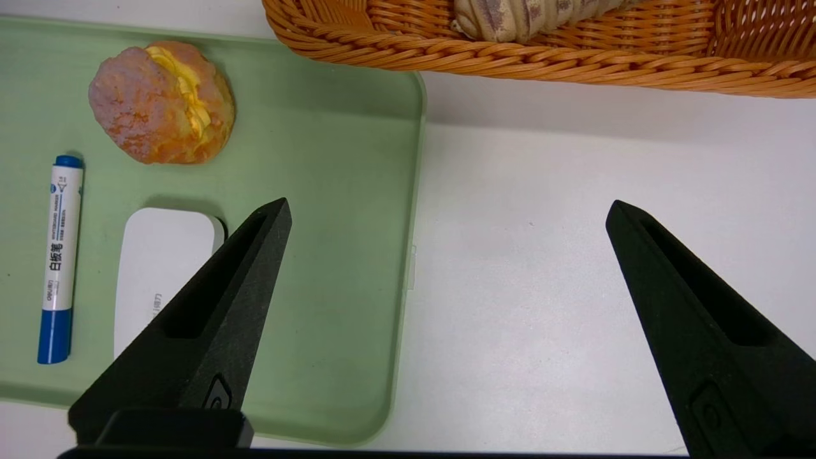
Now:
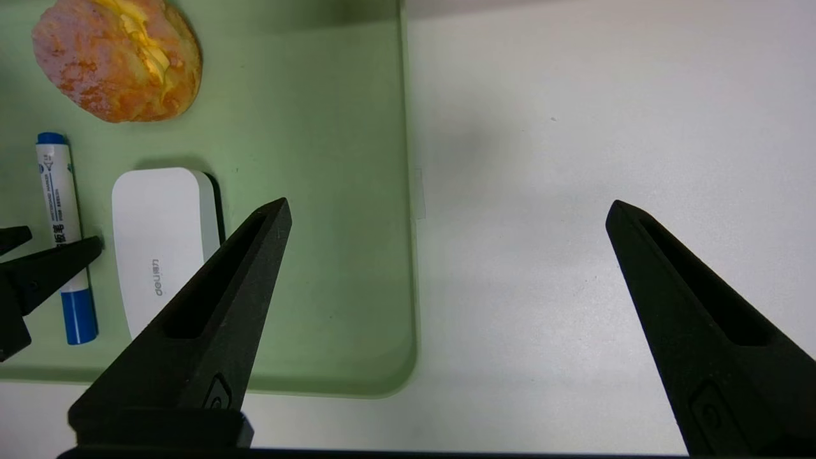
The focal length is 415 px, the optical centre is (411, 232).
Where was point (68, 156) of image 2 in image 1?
[81, 180]
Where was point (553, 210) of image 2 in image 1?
[521, 297]
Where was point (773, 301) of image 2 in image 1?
hidden
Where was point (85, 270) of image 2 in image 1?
[72, 291]
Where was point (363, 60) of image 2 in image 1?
[381, 147]
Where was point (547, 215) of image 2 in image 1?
[516, 301]
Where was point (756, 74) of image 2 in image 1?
[684, 216]
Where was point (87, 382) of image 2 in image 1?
[45, 404]
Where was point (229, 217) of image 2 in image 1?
hidden
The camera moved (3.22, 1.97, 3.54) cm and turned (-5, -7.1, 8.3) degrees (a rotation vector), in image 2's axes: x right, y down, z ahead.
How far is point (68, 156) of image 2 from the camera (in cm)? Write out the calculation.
Match in image 1: (81, 180)
Lens distortion: small
Without the rotation = (81, 180) rotated by (5, 7.1, -8.3) degrees = (149, 190)
Shift in x = 149 - 68 = 81 px
Pixels from centre = 149 - 411 = -262 px
Depth = (focal length · move right - pixels from centre · move ahead) / shift = (415 · 3.22 - (-262) · 3.54) / 81 = (1336.3 - (-927.48)) / 81 = 2263.78 / 81 = 27.9 cm
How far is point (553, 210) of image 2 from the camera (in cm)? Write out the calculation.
Match in image 1: (521, 297)
Lens distortion: small
Without the rotation = (521, 297) rotated by (5, 7.1, -8.3) degrees = (583, 242)
Shift in y = 242 - 210 = 32 px
Pixels from centre = 242 - 232 = 10 px
Depth = (focal length · move down - pixels from centre · move ahead) / shift = (415 · 1.97 - 10 · 3.54) / 32 = (817.55 - 35.4) / 32 = 782.15 / 32 = 24.4 cm
